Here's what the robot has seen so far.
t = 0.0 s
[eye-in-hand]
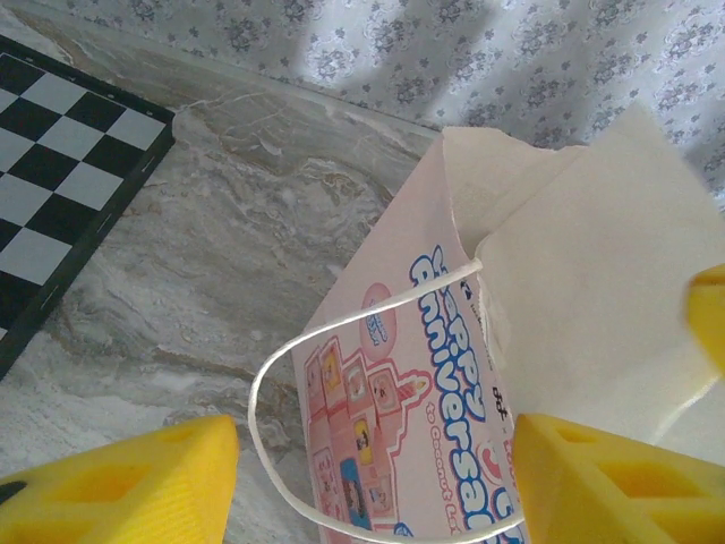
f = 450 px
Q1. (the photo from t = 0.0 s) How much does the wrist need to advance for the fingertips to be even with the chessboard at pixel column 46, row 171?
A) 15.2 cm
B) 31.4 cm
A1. B) 31.4 cm

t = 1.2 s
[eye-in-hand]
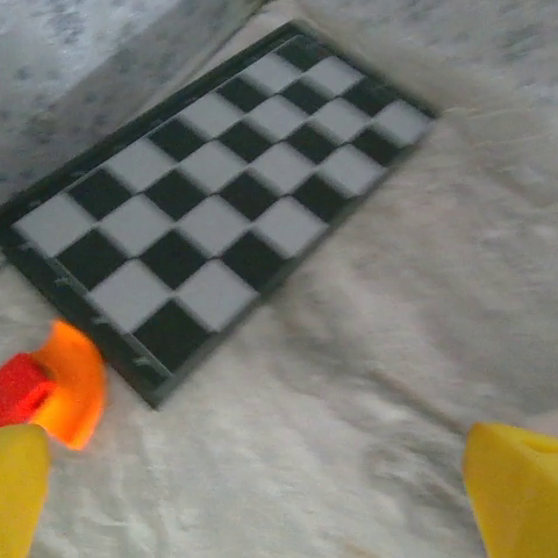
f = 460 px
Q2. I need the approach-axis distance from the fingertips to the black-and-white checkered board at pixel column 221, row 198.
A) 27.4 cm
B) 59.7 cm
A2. A) 27.4 cm

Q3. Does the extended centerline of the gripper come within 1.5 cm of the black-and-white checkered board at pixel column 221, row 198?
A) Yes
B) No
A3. B) No

